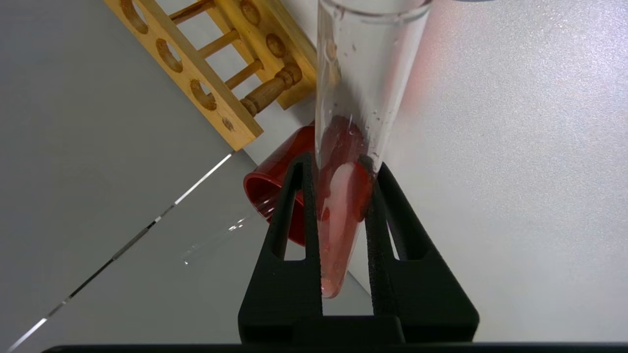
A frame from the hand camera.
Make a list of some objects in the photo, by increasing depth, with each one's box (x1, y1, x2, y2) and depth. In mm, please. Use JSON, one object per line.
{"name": "wooden test tube rack", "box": [104, 0, 316, 151], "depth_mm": 247}
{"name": "red cup", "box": [243, 124, 315, 246], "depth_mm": 272}

